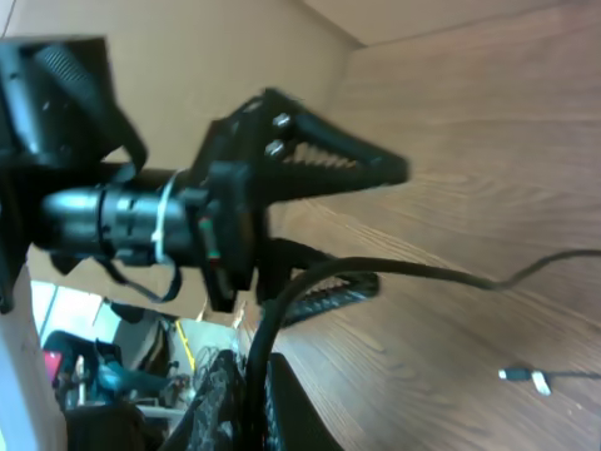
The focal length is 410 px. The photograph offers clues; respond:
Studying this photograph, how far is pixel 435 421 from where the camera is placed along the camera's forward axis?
0.535 m

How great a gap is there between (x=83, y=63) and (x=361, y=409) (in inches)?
24.03

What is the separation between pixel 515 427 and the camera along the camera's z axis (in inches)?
18.12

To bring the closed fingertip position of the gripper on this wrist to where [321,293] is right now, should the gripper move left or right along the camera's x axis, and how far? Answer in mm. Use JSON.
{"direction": "right", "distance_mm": 21}

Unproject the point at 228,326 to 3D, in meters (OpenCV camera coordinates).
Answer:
(-0.188, 0.261, 1.040)

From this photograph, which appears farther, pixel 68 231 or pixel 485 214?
pixel 485 214

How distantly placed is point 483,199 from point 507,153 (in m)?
0.068

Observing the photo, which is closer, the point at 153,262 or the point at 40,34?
the point at 153,262

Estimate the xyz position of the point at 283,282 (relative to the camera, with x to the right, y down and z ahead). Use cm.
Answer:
(-1.1, 3.6, 26.1)

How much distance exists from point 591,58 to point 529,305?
12.14 inches

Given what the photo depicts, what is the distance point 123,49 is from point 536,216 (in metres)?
0.769

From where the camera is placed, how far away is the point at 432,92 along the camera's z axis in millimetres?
726

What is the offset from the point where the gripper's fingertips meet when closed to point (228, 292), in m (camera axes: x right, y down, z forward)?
(-0.033, 0.005, 0.139)

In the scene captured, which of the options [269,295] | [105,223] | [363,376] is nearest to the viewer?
[105,223]

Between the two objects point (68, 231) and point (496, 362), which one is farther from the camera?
point (496, 362)

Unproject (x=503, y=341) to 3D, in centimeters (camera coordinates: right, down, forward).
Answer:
(23.7, 13.6, 49.8)

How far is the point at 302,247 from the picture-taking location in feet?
0.916

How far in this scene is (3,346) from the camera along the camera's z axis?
222 millimetres

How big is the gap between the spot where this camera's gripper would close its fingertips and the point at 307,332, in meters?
0.727

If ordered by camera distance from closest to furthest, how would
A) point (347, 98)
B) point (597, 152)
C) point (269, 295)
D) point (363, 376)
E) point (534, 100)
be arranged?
point (269, 295), point (597, 152), point (534, 100), point (363, 376), point (347, 98)

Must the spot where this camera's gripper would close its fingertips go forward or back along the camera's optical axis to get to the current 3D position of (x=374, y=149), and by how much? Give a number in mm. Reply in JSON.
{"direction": "forward", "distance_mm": 98}

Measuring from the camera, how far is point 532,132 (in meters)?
0.552

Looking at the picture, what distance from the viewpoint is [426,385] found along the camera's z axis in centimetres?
56.1

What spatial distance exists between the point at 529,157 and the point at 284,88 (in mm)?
566

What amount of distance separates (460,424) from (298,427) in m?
0.529

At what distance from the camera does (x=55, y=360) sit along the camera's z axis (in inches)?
104.01

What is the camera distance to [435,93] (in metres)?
0.719
